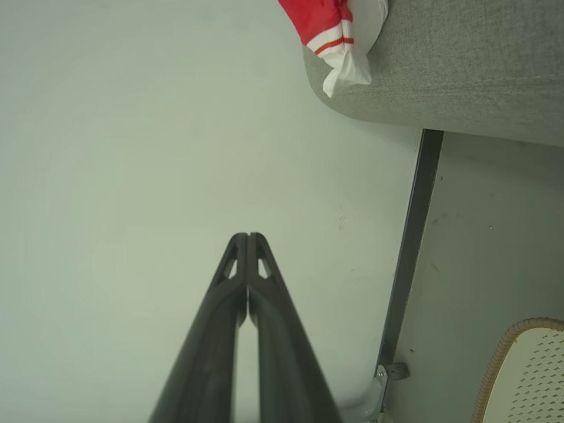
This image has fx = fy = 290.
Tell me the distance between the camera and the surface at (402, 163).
That's 23.7 inches.
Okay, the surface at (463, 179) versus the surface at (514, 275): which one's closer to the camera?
The surface at (514, 275) is the nearer one.
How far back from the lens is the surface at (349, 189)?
Roughly 23.9 inches.
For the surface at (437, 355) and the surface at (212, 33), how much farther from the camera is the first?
Approximately 11.7 inches.
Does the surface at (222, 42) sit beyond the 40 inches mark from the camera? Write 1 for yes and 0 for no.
0
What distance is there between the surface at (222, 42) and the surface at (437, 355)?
Somewhere around 33.2 inches.
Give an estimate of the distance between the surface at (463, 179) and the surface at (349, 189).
9.1 inches or so.
